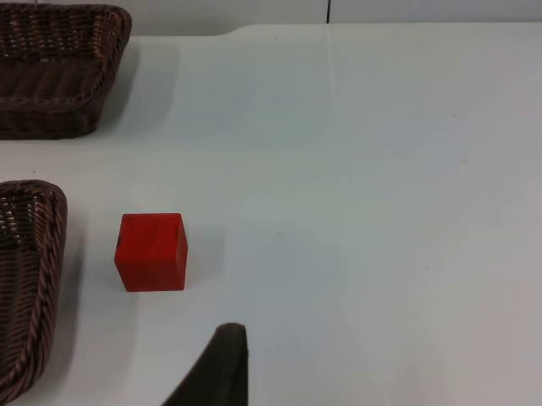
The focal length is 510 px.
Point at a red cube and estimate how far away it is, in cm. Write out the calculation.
Location: (151, 250)
Edge pixels: (151, 213), (151, 291)
Size in the image = 291 - 213 = 78 px
Real size ~ 6.7 cm
Depth = focal length * real size / size in the image = 510 * 6.7 / 78 = 43.8 cm
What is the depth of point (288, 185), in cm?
52.4
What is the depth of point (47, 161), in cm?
55.1
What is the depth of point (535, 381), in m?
0.389
